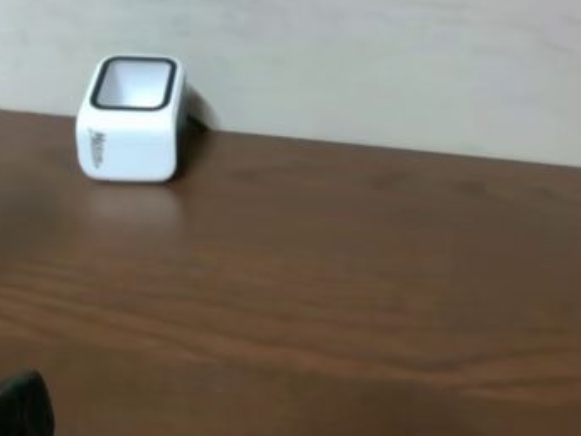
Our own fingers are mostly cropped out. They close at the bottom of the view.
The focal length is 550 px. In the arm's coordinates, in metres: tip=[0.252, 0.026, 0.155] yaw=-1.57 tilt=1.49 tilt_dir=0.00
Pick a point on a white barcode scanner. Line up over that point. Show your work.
White barcode scanner: pixel (135, 122)
Spot straight below the gripper: below the picture
Error right in the picture: about -0.160 m
Error up in the picture: about 0.387 m
Picture right, in the arm's axes = (cos(yaw), sin(yaw)) = (cos(-1.57), sin(-1.57)) = (0.001, -1.000)
Picture up, in the arm's axes = (-sin(yaw), cos(yaw)) = (1.000, 0.001)
Move = error right * picture right + error up * picture up = -0.160 * (0.001, -1.000) + 0.387 * (1.000, 0.001) = (0.387, 0.160) m
Target = tip + move = (0.252, 0.026) + (0.387, 0.160) = (0.639, 0.186) m
Length of the move = sqrt(0.387^2 + 0.160^2) = 0.419 m
Already lined up (within 0.02 m)? 0.419 >= 0.02, so no
